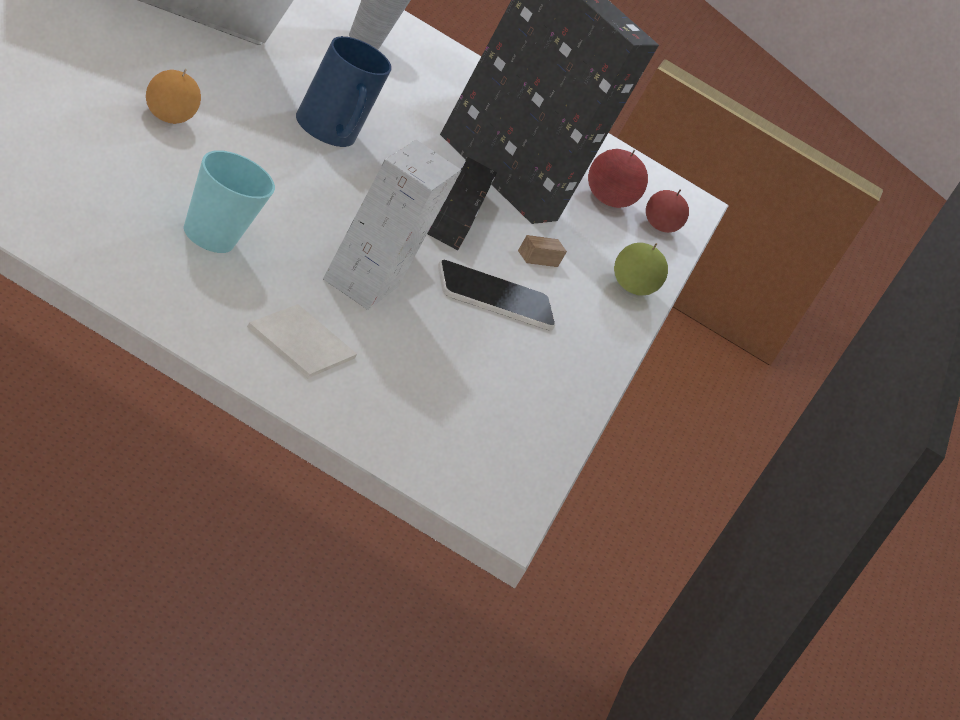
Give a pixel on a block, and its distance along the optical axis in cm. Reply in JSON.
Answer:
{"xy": [542, 251], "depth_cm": 292.6}

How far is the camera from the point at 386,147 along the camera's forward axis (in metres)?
3.01

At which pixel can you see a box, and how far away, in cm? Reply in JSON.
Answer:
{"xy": [462, 204], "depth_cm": 289.3}

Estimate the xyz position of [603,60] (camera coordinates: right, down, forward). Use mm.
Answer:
(158, -383, 2913)

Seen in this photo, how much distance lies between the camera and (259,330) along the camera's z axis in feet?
8.22

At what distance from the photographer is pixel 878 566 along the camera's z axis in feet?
14.42

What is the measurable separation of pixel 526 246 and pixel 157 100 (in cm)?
51.1

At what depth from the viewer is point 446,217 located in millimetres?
2851

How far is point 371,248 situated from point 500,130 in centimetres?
47.4

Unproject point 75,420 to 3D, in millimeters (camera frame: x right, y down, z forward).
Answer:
(-641, 96, 3607)

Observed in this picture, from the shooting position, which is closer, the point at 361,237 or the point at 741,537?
the point at 361,237

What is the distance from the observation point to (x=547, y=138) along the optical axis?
298.7 cm

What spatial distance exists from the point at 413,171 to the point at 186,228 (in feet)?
0.88

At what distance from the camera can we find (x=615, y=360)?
9.292 feet

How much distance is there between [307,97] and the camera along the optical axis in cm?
293.5

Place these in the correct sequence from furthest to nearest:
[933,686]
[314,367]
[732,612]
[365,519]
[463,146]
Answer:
1. [933,686]
2. [365,519]
3. [463,146]
4. [732,612]
5. [314,367]

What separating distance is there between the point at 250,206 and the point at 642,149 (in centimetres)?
226.8

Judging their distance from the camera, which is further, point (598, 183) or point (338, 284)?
point (598, 183)

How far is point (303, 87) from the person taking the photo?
303.3 centimetres
